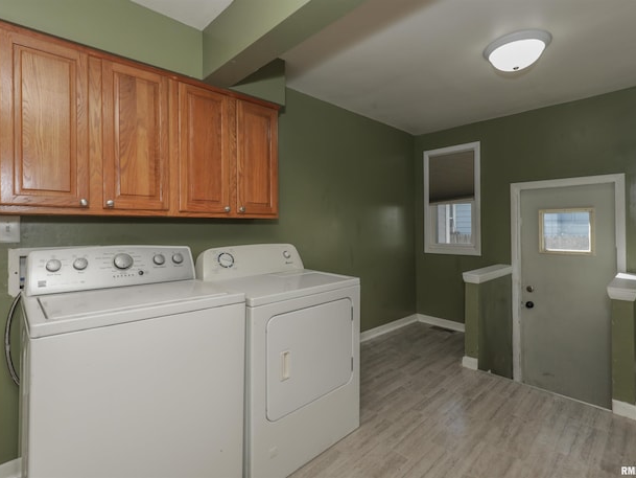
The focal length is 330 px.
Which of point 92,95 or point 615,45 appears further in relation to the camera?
point 615,45

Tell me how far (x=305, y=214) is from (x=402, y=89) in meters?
1.41

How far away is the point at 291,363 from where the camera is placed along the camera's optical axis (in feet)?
5.61

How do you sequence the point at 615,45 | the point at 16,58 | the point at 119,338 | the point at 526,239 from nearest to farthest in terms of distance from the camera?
the point at 119,338, the point at 16,58, the point at 615,45, the point at 526,239

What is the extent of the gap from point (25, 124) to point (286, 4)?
130 centimetres

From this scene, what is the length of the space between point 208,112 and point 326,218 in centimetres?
150

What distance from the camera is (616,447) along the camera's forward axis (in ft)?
6.23

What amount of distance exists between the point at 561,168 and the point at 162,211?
3.59 m

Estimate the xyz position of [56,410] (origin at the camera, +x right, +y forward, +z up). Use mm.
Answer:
(-888, 1123, -583)

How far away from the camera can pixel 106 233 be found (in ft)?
6.57

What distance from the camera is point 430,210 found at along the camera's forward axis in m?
4.17

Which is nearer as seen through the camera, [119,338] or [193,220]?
[119,338]

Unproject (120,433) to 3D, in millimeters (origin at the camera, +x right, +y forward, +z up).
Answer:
(-747, 1248, -736)

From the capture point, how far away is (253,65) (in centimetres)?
187

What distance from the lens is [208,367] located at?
1.46 meters

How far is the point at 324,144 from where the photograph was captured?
125 inches

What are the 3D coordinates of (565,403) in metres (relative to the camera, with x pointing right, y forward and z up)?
(1.79, 2.35, -1.18)

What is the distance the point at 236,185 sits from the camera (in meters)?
2.21

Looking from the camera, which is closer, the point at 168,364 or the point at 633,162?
the point at 168,364

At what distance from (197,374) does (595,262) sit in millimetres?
3519

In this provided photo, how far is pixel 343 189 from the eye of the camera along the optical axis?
3365 mm

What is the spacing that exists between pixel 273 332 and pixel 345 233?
1899 millimetres

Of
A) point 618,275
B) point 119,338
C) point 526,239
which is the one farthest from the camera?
point 526,239
